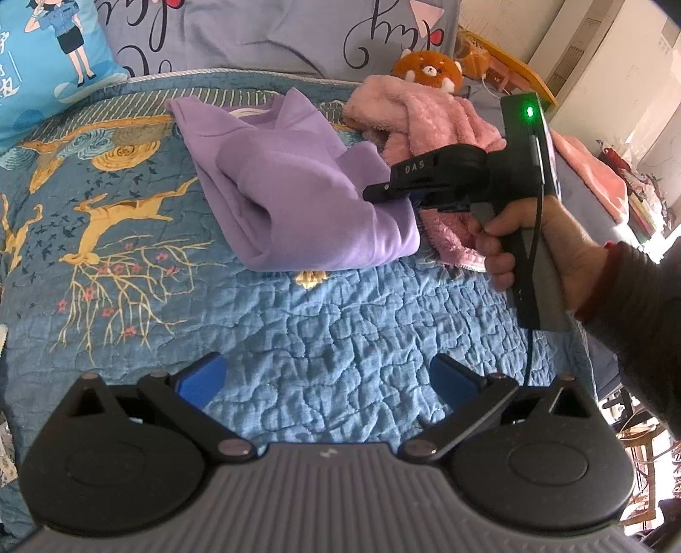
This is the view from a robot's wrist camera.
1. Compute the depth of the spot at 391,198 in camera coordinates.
approximately 281 mm
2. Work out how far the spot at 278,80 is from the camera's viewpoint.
approximately 543 mm
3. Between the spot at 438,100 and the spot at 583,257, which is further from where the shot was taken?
the spot at 438,100
